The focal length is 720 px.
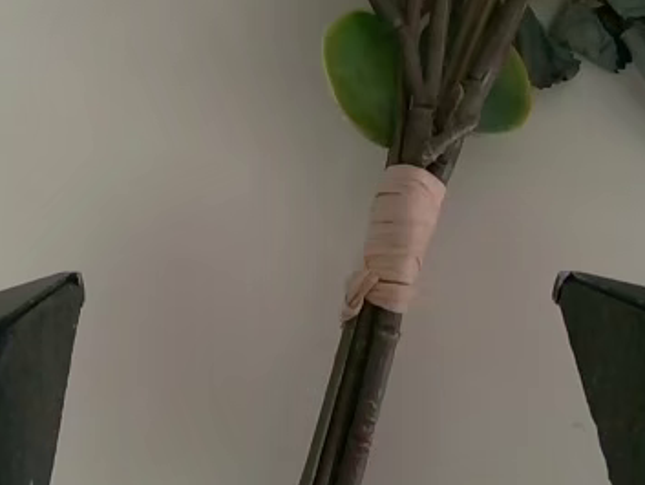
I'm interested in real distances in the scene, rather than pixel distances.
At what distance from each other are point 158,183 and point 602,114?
0.11 metres

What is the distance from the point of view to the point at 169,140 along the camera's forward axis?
0.17 m

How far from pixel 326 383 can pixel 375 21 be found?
0.260ft

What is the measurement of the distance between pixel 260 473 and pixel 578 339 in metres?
0.07

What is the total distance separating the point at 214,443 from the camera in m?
0.15

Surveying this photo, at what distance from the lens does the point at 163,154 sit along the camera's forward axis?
172mm

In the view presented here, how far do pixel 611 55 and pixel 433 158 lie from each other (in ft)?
0.20

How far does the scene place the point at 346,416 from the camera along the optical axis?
0.455ft

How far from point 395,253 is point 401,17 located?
0.05 metres

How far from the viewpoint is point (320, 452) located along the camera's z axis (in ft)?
0.45

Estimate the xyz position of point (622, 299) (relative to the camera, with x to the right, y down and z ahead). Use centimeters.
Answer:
(3.6, 0.7, 9.1)

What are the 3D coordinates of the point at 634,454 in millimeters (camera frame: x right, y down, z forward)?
(36, 25, 88)

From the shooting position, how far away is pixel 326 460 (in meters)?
0.14

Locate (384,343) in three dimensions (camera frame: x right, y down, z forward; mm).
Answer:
(12, 20, 142)

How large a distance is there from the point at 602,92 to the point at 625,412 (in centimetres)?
11.3

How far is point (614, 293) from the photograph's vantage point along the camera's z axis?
3.66 inches

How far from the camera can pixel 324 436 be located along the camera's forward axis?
0.14 meters

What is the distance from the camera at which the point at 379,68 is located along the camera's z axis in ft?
0.51
